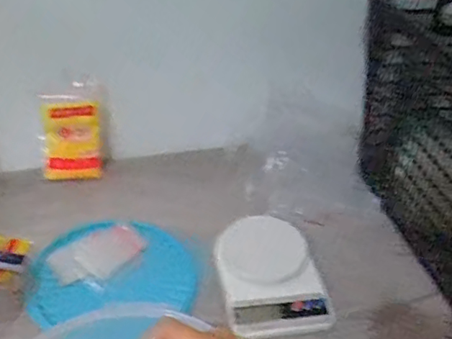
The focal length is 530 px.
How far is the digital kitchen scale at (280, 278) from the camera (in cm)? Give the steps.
Edges: (258, 215), (284, 335)
Real size ≈ 15.7 cm
Size in the image = √((284 − 258)² + (335 − 215)²) = 123 px
Depth = focal length × real size / size in the image = 530 × 15.7 / 123 = 67.7 cm
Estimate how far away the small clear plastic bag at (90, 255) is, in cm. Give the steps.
Edges: (56, 276), (141, 235)
Real size ≈ 12.4 cm
Size in the image = √((141 − 56)² + (276 − 235)²) = 94 px
Depth = focal length × real size / size in the image = 530 × 12.4 / 94 = 69.9 cm
